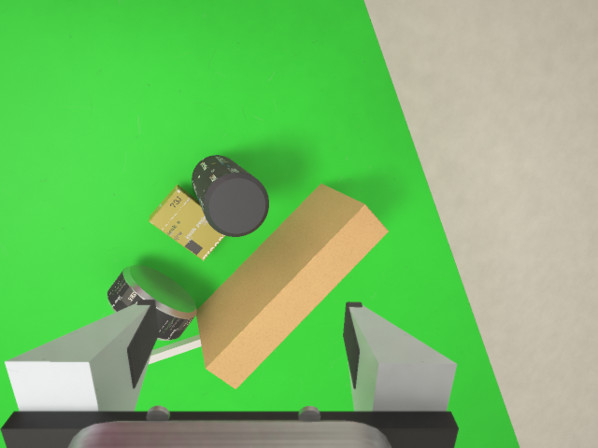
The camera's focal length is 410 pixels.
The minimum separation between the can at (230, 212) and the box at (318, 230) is 6.4 cm.
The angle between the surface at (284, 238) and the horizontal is 90°.
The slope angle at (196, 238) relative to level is 0°.
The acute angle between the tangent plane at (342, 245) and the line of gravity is 90°.
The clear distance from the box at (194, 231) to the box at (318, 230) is 4.4 cm.
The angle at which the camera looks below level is 66°.
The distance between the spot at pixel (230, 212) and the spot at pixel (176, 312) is 12.9 cm.
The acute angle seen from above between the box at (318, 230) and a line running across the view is 43°.
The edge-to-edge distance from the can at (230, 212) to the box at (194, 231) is 0.4 cm.
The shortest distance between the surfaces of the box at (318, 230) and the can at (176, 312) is 1.5 cm.
